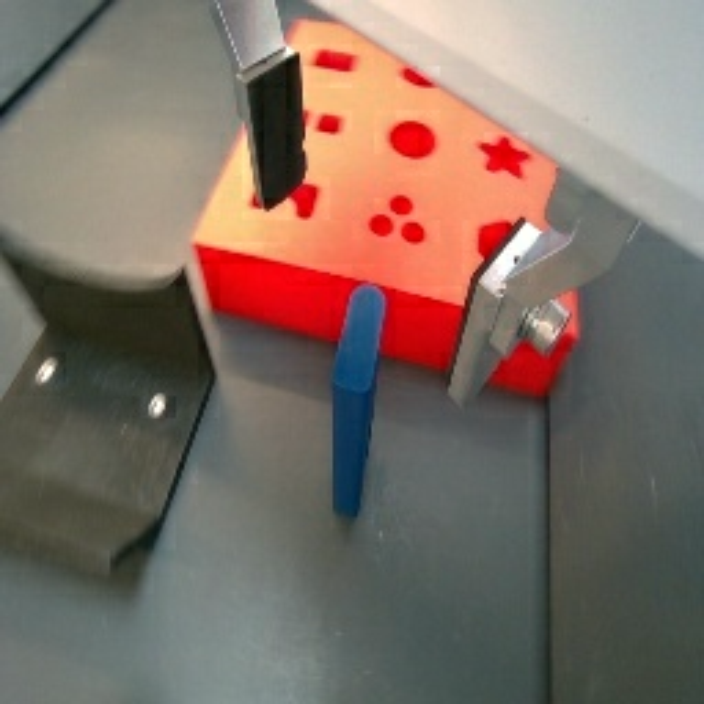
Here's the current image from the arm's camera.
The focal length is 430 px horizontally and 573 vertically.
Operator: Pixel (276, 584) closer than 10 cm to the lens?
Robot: No
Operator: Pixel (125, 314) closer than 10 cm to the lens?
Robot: No
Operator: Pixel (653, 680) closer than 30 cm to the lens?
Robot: Yes
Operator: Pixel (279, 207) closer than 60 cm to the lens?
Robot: Yes
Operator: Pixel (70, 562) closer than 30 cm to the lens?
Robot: Yes
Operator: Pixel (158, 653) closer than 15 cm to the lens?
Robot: No
